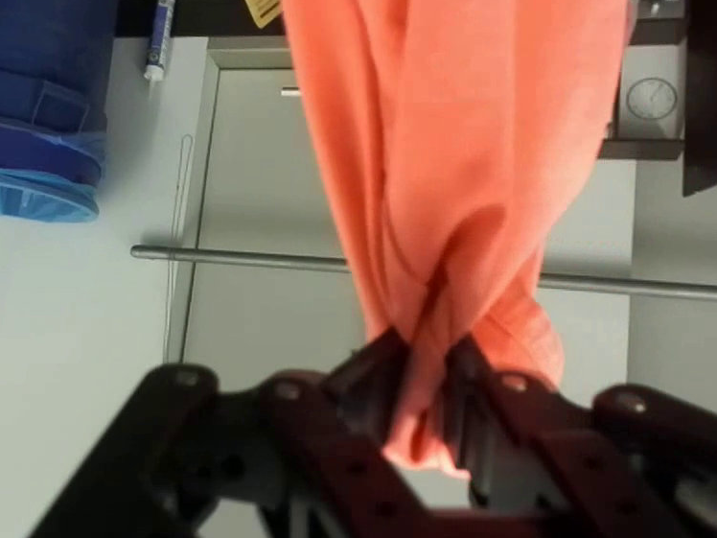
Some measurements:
farther from camera: point x=666, y=415 than point x=592, y=107? True or false?
False.
For this image, determine the depth of point x=614, y=305. In cm, please. Round it.
191 cm.
Distance between point x=652, y=6 and point x=666, y=415 please
In cm, please. Round it.
199 cm.
How far off is point x=652, y=6 from whoever took this picture, in cm? Round it.
187 cm.
Give the depth of point x=449, y=368 relative to the camera. In cm, please. Round it.
15 cm.
How far is point x=614, y=305 away from point x=544, y=397, in cm? Round it.
189 cm.
Distance of point x=671, y=2 from the lens, in cm? Round it.
186 cm.
